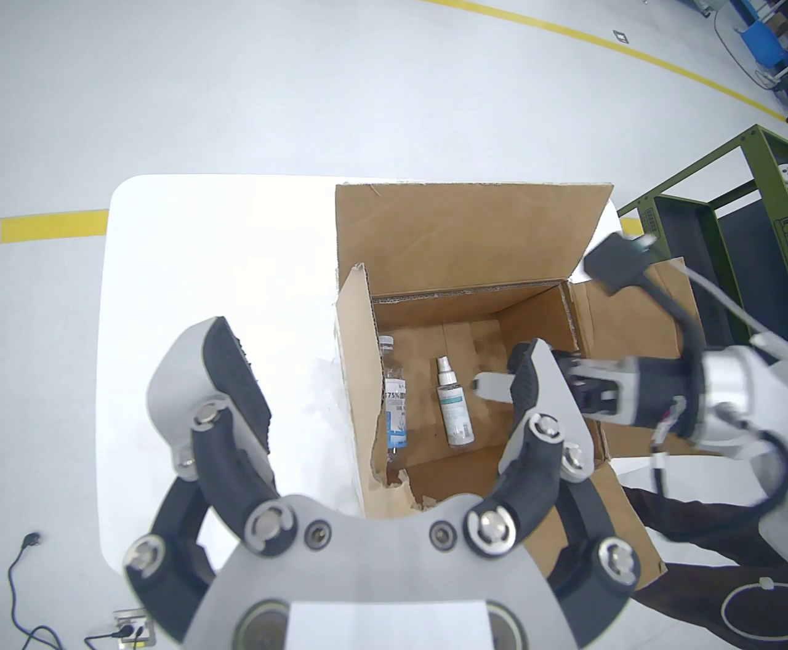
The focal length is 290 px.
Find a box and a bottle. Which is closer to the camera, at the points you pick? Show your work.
Box: at (463, 271), depth ≈ 33.1 cm
Bottle: at (450, 391), depth ≈ 44.6 cm
Compare the depths: 33.1 < 44.6
Closer: box
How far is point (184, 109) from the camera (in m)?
1.139
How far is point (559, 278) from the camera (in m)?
0.379
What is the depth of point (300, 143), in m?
1.225
